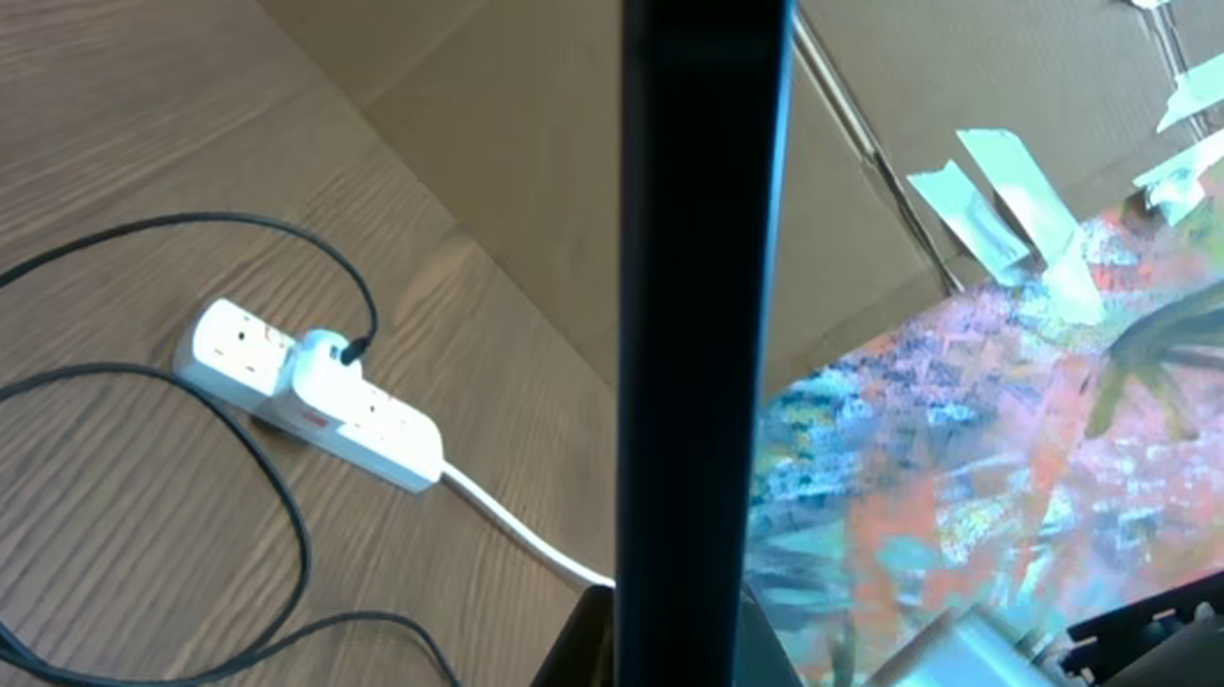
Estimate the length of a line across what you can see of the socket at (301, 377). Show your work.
Actual span ≈ 20.3 cm
Edge pixels: (194, 325), (440, 445)
Apparent span = √((440 − 194)² + (445 − 325)²) = 274 px
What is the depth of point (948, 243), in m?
0.917
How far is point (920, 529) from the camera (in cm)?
118.8
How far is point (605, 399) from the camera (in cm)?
98.8
